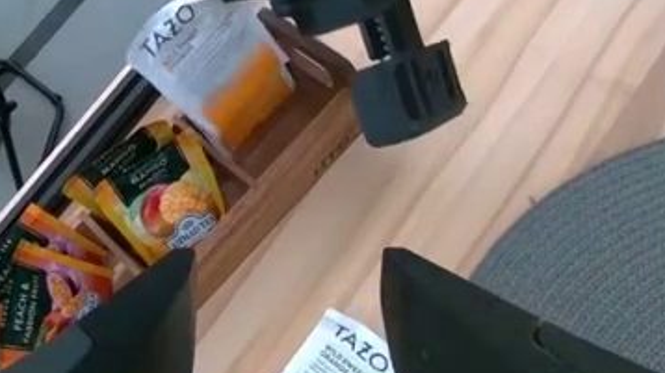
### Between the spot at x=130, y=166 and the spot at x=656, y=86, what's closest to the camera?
the spot at x=130, y=166

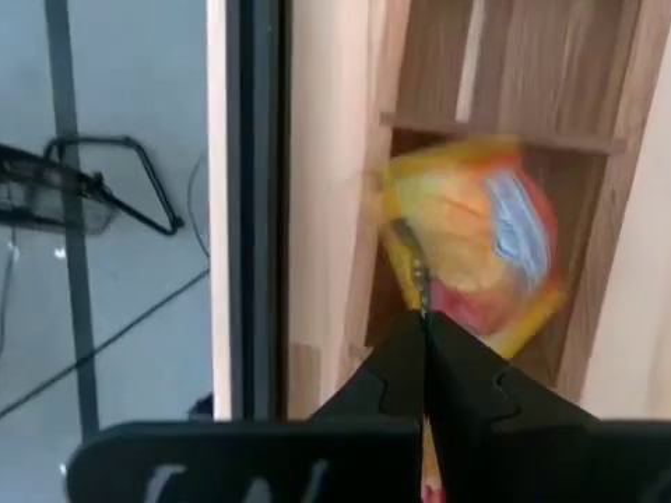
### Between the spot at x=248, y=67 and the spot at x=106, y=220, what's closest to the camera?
the spot at x=248, y=67

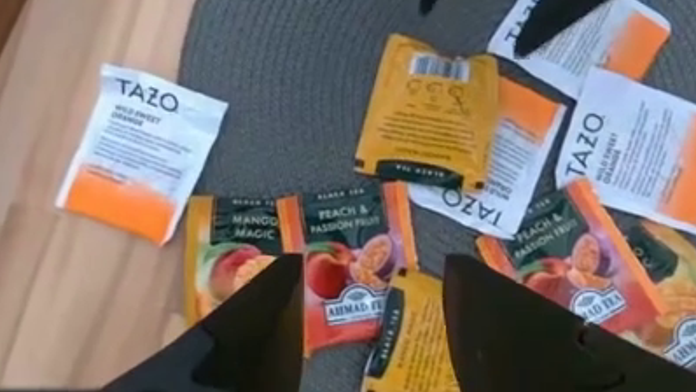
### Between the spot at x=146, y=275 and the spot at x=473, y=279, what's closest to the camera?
the spot at x=473, y=279

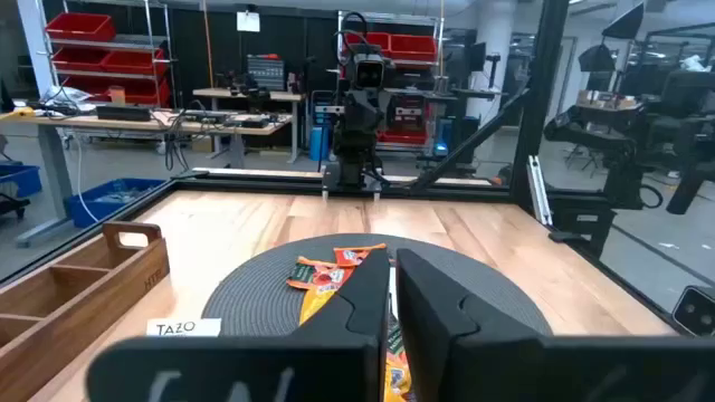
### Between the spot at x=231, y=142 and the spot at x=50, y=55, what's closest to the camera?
the spot at x=231, y=142

